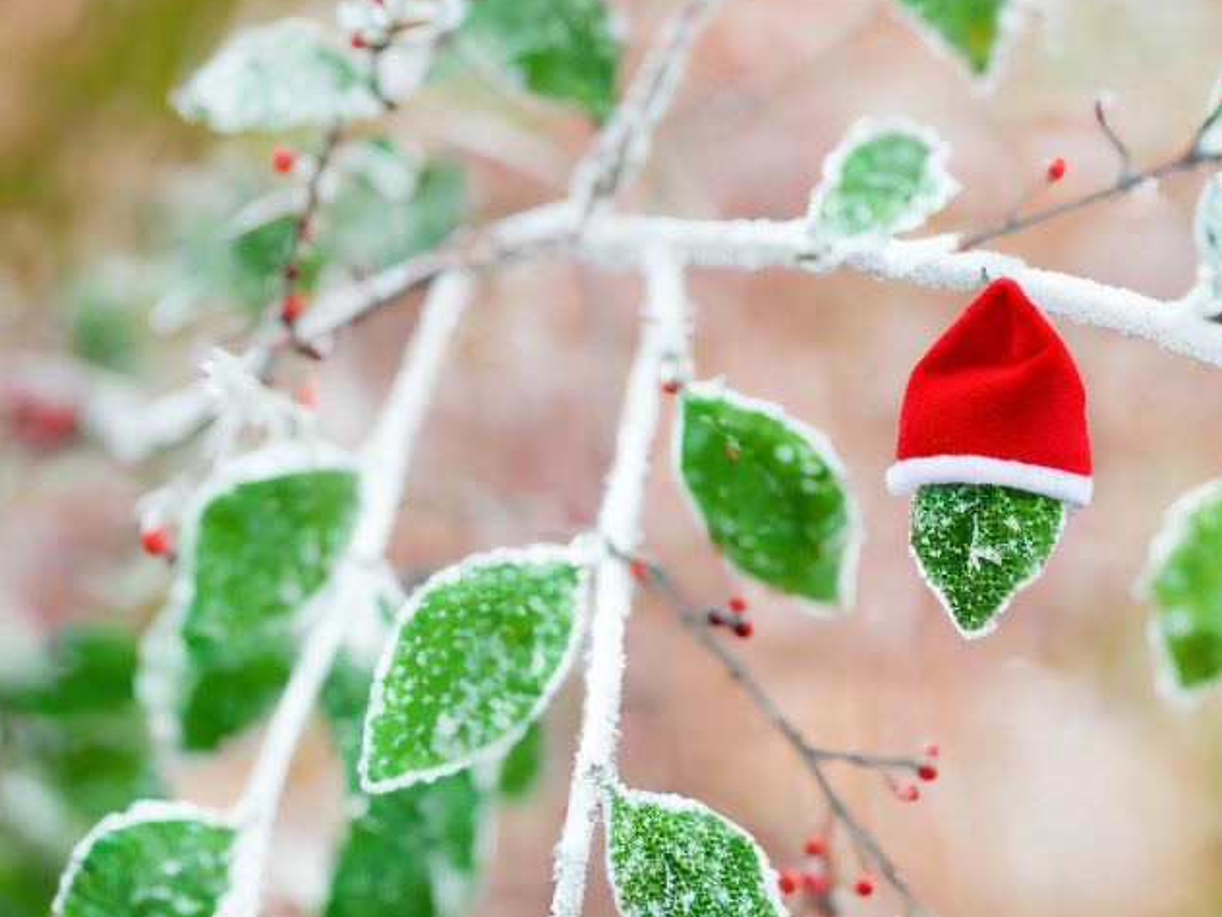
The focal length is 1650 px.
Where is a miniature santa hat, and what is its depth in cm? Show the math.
Location: (996, 407)
Opposite edges: (989, 482), (1008, 281)
Apparent size = √((1008 − 989)² + (482 − 281)²) = 202 px
Real size ≈ 3.1 cm
Depth = focal length × real size ÷ apparent size = 1650 × 3.1 ÷ 202 = 25.3 cm
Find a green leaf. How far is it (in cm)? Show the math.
Location: (256, 579)
Opposite edges: (198, 745), (302, 451)
Apparent size = √((302 − 198)² + (745 − 451)²) = 312 px
Real size ≈ 6.4 cm
Depth = focal length × real size ÷ apparent size = 1650 × 6.4 ÷ 312 = 33.8 cm
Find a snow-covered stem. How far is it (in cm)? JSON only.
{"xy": [335, 614], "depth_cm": 32.9}
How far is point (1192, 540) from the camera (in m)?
0.24
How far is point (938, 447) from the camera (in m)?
0.26
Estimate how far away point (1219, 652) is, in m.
0.24
